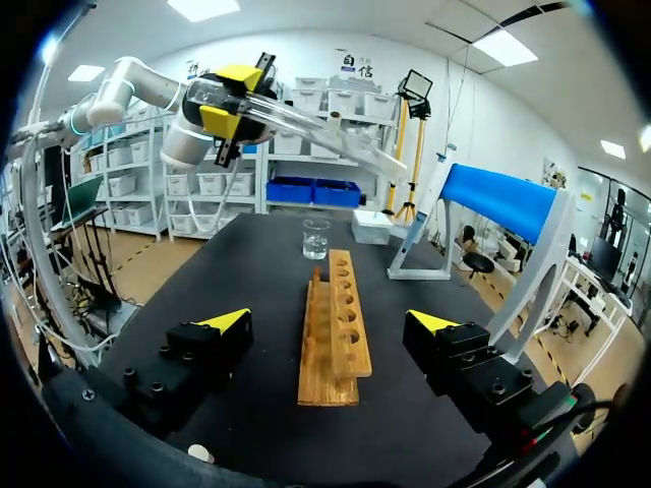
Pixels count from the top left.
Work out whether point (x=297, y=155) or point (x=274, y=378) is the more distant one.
point (x=297, y=155)
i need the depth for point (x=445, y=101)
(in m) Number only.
1.97
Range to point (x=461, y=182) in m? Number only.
0.30
